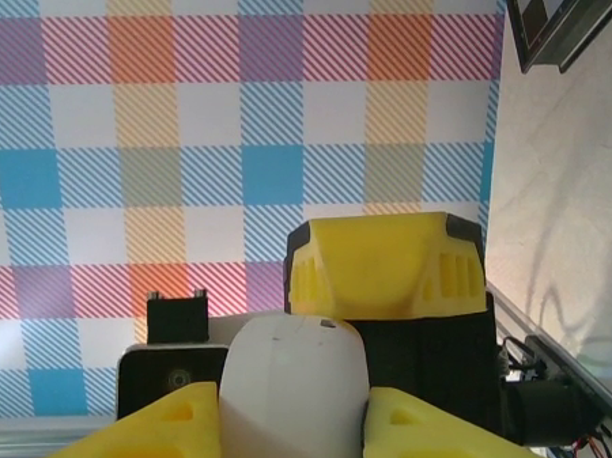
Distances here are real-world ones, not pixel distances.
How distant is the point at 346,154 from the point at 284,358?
69.0 cm

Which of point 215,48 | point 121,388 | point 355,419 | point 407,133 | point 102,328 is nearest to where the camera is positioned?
point 355,419

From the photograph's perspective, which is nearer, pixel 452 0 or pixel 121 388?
pixel 121 388

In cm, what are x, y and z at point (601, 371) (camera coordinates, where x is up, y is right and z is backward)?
(-13.0, 26.9, -49.7)

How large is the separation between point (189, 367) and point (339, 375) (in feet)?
0.342

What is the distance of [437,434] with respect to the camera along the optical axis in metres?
0.074

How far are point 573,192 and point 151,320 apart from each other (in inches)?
18.64

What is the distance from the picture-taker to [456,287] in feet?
0.441

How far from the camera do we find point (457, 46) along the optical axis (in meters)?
0.734

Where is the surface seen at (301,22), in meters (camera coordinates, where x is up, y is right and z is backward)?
(0.277, -0.007, -0.710)

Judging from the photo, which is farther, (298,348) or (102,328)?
(102,328)

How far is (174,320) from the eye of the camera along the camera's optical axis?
0.632 feet

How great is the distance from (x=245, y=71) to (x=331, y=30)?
0.420ft

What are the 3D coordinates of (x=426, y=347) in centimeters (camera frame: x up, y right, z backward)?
(-3.9, 3.9, -17.8)

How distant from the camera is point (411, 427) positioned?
0.248 ft

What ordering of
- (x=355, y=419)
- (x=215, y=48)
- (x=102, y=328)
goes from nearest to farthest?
1. (x=355, y=419)
2. (x=215, y=48)
3. (x=102, y=328)

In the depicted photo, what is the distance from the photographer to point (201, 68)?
2.353ft

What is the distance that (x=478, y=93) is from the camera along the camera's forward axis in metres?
0.755

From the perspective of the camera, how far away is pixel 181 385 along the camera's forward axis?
0.583 feet

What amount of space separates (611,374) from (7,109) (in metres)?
0.779

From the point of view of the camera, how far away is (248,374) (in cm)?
8.8

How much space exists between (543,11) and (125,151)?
0.542 meters

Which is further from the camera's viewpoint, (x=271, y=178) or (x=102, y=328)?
(x=102, y=328)
